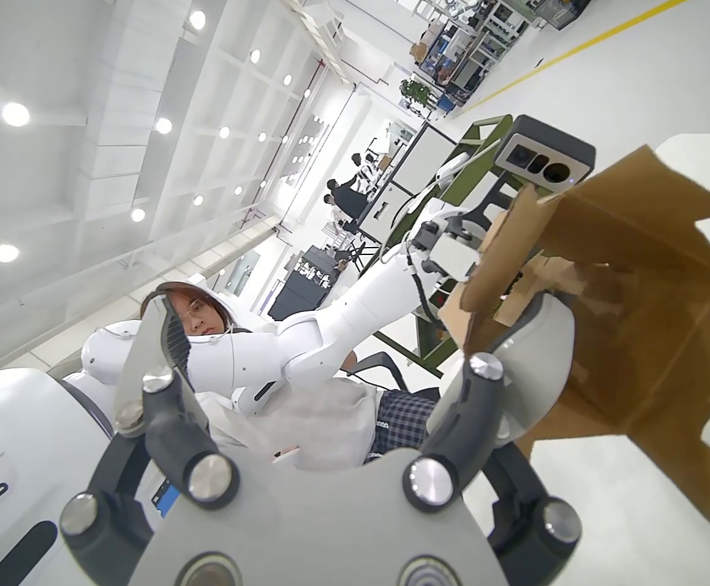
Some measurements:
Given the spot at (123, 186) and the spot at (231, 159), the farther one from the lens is the spot at (231, 159).
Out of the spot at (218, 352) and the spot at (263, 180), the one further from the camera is the spot at (263, 180).
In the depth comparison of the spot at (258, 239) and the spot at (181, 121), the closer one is the spot at (181, 121).
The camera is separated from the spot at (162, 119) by 360 cm.
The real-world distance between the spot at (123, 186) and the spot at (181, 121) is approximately 121 cm.
